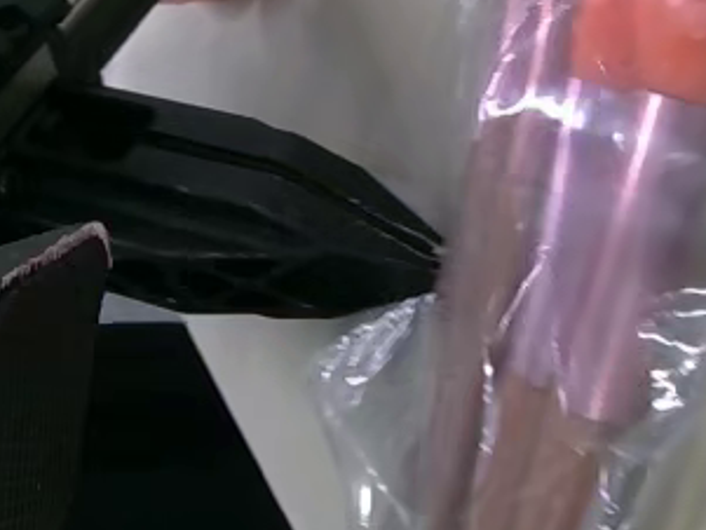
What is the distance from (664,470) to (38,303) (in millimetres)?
70

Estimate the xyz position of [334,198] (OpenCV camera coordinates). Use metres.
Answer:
(-0.003, -0.010, 0.140)

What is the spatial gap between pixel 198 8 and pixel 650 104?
154mm

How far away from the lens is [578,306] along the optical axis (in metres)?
0.104

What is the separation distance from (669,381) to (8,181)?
101 mm

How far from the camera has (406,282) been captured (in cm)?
13.7

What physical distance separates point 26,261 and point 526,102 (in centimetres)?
6.1

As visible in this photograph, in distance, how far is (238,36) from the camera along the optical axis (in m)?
0.204

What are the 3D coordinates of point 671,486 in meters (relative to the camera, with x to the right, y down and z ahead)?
(0.036, 0.025, 0.107)

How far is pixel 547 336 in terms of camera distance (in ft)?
0.369

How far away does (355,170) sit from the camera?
0.146 meters

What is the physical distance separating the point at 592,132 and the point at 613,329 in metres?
0.021

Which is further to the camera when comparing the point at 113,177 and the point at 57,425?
the point at 113,177

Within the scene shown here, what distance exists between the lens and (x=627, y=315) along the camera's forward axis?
0.323ft

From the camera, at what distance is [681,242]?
0.092 meters

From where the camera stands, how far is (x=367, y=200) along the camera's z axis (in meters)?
0.141

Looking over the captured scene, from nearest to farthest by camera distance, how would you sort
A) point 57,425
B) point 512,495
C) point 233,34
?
point 57,425
point 512,495
point 233,34

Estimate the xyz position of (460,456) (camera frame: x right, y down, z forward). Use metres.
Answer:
(0.015, 0.026, 0.132)

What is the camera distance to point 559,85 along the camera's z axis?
0.335 ft

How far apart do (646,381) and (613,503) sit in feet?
0.068

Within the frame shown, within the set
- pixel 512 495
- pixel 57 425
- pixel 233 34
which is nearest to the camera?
pixel 57 425
